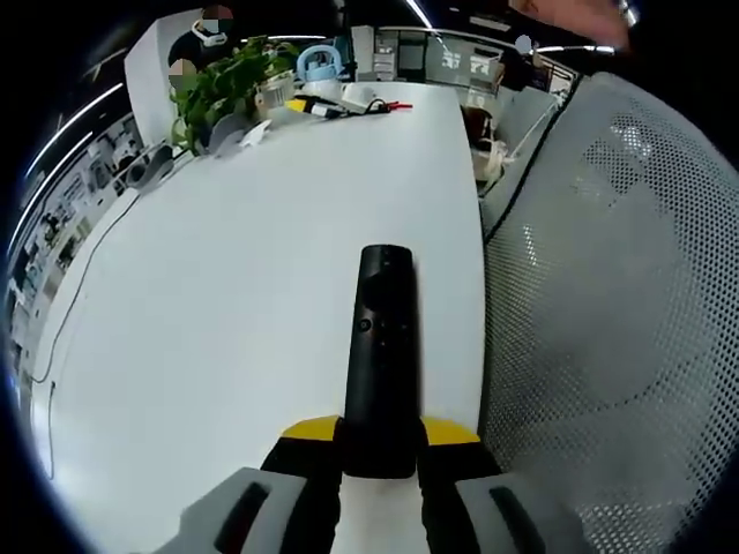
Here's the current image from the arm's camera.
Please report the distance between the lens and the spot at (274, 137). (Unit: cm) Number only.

39.5

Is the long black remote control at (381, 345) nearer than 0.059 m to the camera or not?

No.

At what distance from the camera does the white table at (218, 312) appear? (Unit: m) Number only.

0.156

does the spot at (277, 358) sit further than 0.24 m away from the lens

No.

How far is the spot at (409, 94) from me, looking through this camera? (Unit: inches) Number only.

25.5

